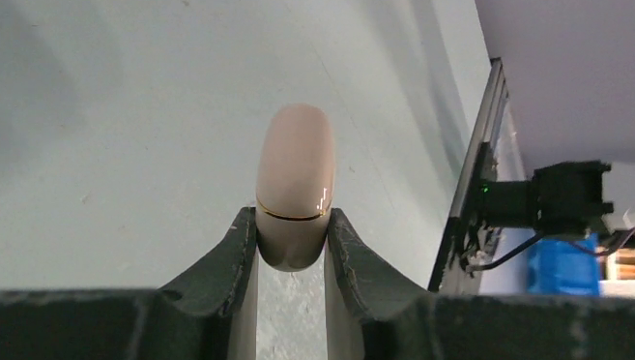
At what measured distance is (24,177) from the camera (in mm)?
139

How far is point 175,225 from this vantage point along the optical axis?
18.9 cm

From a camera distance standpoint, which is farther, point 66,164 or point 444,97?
point 444,97

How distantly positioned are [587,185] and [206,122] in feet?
1.474

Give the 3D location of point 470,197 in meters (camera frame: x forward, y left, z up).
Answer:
(0.545, -0.196, -0.023)

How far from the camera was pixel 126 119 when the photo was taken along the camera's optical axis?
17.1cm

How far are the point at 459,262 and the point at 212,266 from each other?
464mm

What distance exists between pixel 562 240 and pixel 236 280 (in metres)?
0.514

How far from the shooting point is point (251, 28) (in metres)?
0.234

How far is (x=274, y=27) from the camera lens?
25.1 cm

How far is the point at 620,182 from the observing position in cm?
45.6

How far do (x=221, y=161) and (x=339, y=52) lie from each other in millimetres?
146

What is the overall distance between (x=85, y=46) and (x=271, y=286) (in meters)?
0.155

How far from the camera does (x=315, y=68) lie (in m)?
0.285

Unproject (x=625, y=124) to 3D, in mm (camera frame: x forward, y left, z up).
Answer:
(734, -535, 97)

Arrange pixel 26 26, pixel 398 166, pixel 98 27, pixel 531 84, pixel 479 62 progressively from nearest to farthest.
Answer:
pixel 26 26 < pixel 98 27 < pixel 398 166 < pixel 479 62 < pixel 531 84

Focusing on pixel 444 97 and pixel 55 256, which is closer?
pixel 55 256

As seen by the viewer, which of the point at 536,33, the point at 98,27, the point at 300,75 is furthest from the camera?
the point at 536,33

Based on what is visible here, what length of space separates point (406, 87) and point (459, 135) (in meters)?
0.166

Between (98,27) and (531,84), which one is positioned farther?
(531,84)

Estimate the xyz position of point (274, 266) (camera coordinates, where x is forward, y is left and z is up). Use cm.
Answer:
(12.7, 1.3, -2.6)

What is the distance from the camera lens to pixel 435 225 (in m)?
0.461

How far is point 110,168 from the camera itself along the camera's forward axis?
0.165m
